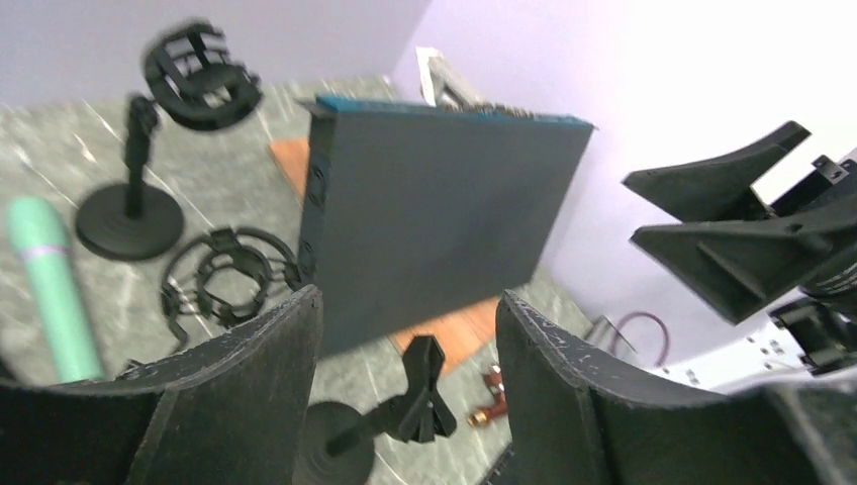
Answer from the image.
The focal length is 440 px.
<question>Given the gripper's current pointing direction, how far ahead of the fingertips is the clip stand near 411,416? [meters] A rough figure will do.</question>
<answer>0.02</answer>
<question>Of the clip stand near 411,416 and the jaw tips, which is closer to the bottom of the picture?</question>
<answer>the clip stand near 411,416</answer>
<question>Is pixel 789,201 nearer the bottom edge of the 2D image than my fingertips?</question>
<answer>no</answer>
